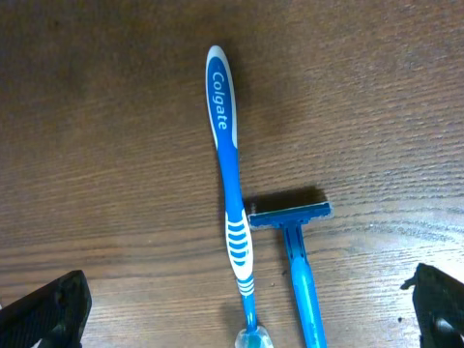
Question: by how far is the blue toothbrush above or below the gripper axis in the wrist cam image
(in m) No need to be exact.
Answer: 0.03 up

Question: What's the approach-axis offset to the blue toothbrush from the fingertips (m)? No need to be exact. Leave out the unit.
Answer: 0.07

